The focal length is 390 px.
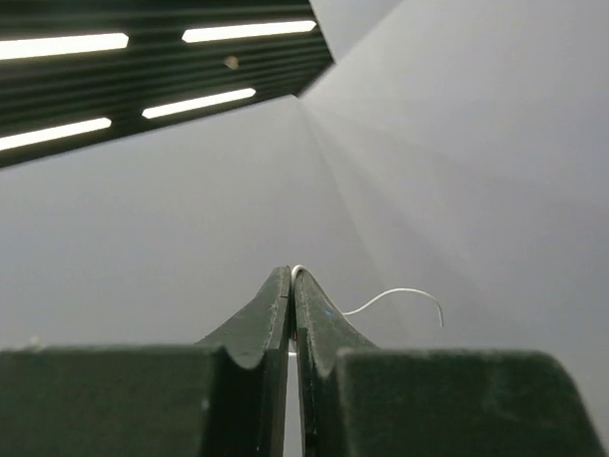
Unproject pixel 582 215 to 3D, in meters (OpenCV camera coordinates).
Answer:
(0.418, -0.020, 0.590)

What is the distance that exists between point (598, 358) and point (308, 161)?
2.173 feet

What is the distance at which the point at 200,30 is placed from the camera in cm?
250.1

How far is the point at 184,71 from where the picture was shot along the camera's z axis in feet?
9.48

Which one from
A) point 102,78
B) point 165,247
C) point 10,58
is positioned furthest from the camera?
point 102,78

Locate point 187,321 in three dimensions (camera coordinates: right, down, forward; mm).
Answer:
(-208, 165, 686)

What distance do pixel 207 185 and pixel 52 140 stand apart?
2.67m

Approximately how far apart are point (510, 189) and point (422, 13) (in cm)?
32.3

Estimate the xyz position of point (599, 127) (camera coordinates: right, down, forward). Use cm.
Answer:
(39.9, -13.7, 53.2)

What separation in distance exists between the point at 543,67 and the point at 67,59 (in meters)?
2.40

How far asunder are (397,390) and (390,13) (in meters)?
0.78

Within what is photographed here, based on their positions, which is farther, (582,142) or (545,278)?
(545,278)

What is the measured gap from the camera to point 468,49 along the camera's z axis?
0.61 metres

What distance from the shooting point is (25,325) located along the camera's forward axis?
555mm

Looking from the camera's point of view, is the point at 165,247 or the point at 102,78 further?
the point at 102,78

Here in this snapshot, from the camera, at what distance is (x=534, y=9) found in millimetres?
532

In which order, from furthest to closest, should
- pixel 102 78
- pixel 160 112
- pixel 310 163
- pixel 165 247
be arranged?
pixel 160 112
pixel 102 78
pixel 310 163
pixel 165 247

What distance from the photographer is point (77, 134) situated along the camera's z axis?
2.89 meters

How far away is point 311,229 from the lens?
2.869 feet

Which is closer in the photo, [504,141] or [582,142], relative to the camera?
[582,142]

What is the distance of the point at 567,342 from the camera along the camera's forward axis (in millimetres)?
681

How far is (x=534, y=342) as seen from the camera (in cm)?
72.6

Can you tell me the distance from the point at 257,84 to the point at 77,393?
3999mm
